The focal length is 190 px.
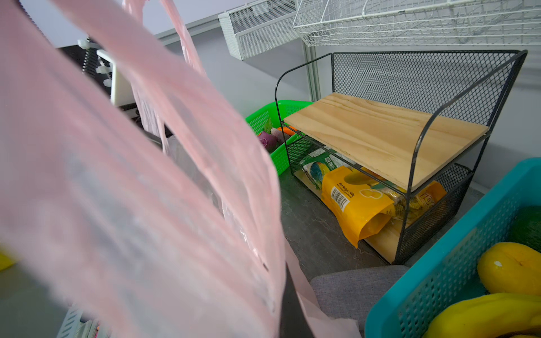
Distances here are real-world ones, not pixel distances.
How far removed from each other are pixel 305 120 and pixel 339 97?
0.11 meters

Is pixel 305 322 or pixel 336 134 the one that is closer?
pixel 305 322

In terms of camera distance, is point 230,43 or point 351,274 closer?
point 351,274

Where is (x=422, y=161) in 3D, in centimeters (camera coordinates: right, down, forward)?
(18.2, -0.1, 23.1)

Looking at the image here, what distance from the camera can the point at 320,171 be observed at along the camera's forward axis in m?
0.44

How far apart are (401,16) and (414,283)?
0.29 m

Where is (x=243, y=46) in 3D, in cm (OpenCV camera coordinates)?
(-7.8, -28.2, 49.1)

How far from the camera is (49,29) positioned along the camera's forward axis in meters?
0.46

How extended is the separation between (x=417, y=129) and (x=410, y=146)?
44mm

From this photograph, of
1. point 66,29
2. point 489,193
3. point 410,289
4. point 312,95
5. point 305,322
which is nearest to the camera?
point 305,322

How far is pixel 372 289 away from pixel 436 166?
0.17 m

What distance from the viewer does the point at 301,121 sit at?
0.40 metres

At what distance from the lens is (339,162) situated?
0.45m

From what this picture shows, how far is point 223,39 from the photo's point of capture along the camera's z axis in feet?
1.98

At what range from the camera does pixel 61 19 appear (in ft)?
1.51

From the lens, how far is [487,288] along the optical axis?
23.7cm

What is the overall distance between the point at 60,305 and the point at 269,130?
0.69 meters

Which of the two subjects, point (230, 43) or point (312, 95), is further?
point (312, 95)

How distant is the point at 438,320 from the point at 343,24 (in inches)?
16.12

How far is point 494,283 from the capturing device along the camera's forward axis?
0.23m

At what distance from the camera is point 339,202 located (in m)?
0.33

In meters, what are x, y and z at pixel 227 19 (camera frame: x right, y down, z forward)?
(-0.115, -0.338, 0.476)

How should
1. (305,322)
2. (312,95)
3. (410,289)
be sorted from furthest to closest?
(312,95) > (410,289) > (305,322)
